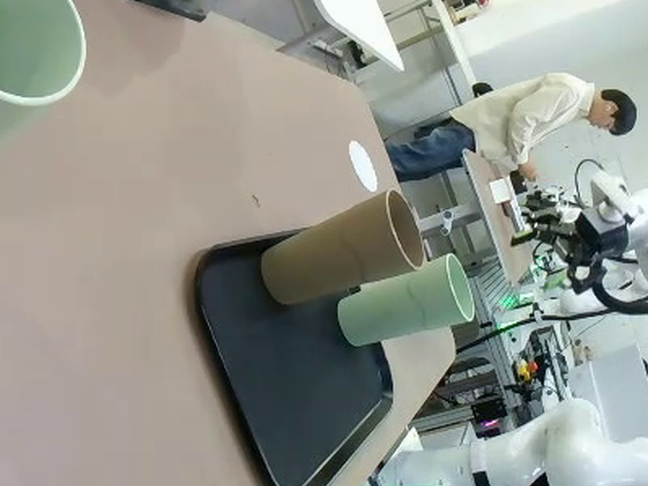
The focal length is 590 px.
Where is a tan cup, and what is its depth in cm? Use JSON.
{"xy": [364, 244], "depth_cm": 55.2}
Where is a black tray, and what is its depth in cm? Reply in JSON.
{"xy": [311, 394], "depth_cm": 63.9}
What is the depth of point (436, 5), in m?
3.803
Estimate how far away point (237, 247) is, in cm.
56.6
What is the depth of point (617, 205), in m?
0.843
